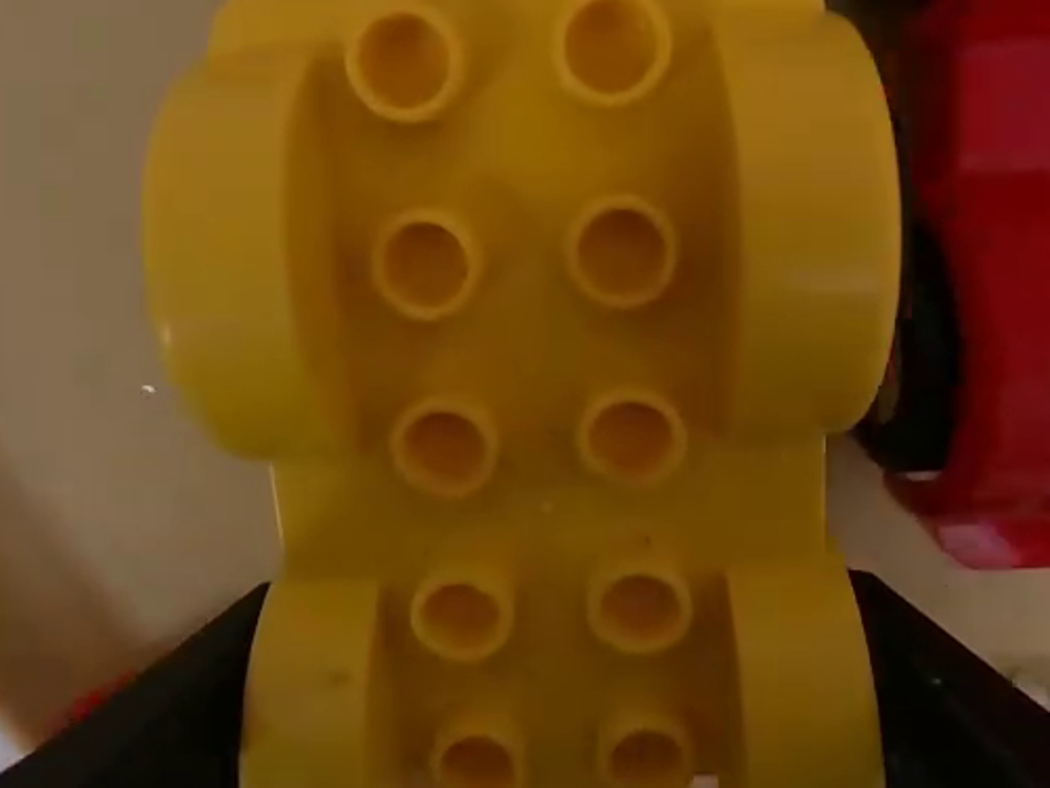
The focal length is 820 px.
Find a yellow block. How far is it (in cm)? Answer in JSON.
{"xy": [522, 244], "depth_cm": 6.8}
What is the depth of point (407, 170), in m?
0.067
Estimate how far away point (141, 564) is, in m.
0.120
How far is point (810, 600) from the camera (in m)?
0.072
